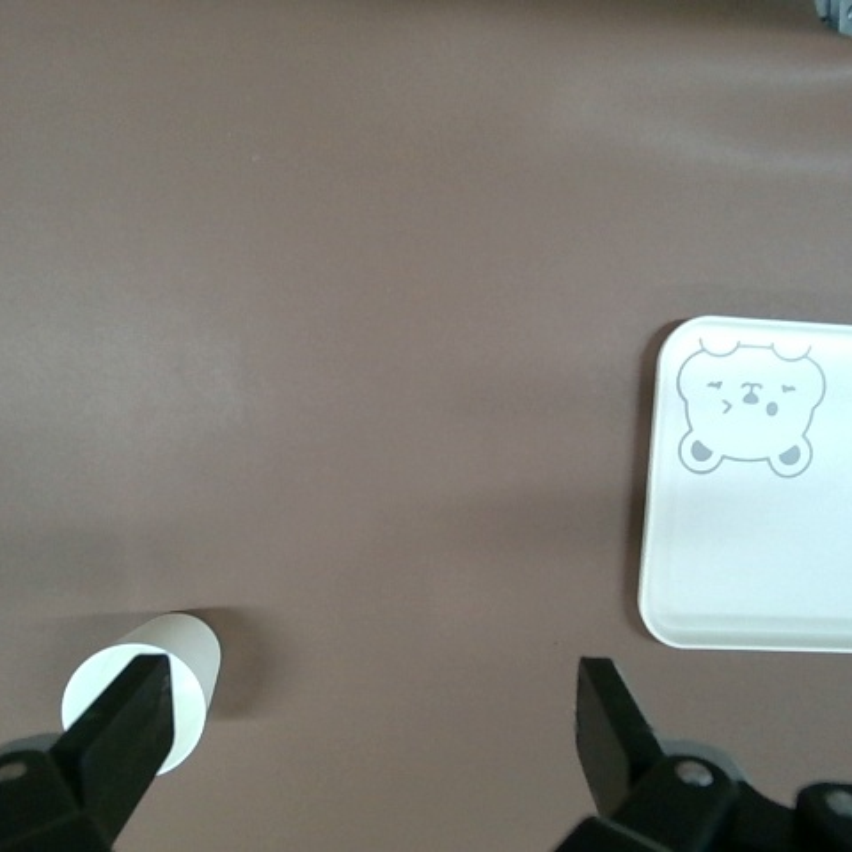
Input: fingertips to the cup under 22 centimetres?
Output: No.
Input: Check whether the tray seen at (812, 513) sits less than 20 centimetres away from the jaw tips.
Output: No.
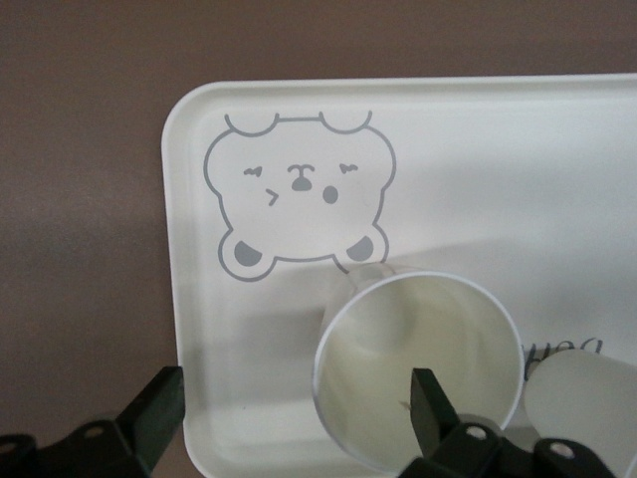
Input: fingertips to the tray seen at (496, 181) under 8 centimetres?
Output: No.
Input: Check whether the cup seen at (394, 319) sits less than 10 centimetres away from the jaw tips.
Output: Yes.
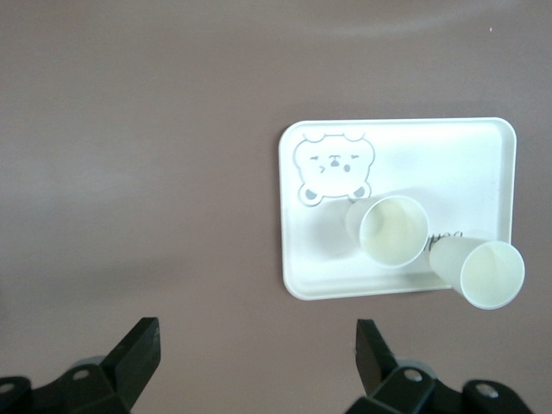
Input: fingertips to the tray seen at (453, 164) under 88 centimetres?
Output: Yes.
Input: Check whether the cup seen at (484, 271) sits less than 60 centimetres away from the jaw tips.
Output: Yes.
